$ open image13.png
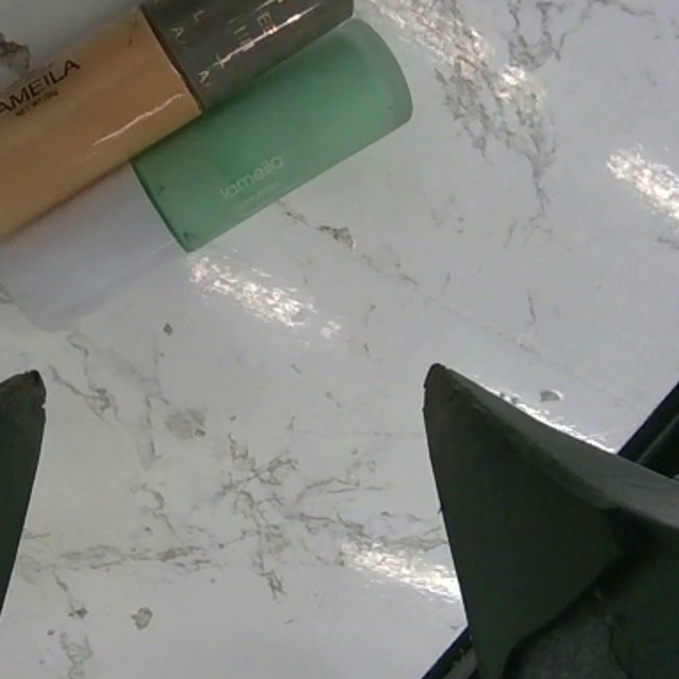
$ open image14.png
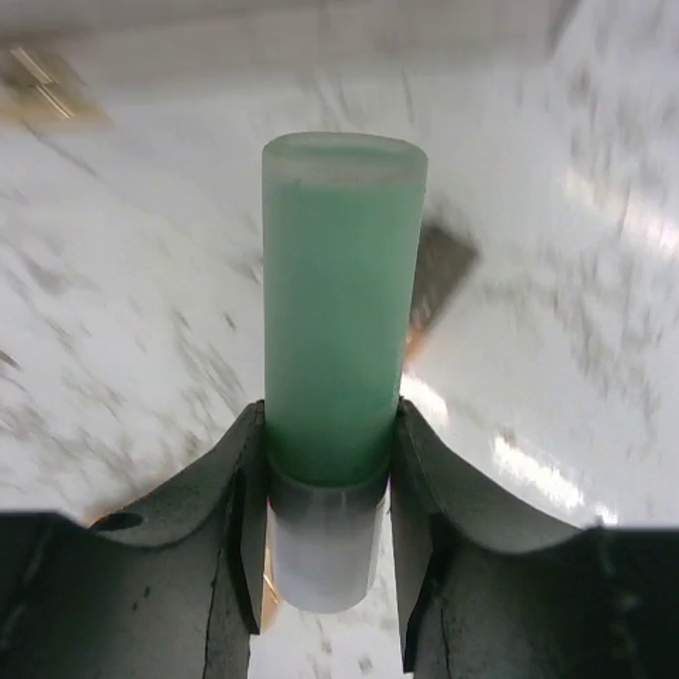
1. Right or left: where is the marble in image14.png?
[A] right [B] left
B
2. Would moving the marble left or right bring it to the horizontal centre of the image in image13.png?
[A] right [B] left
B
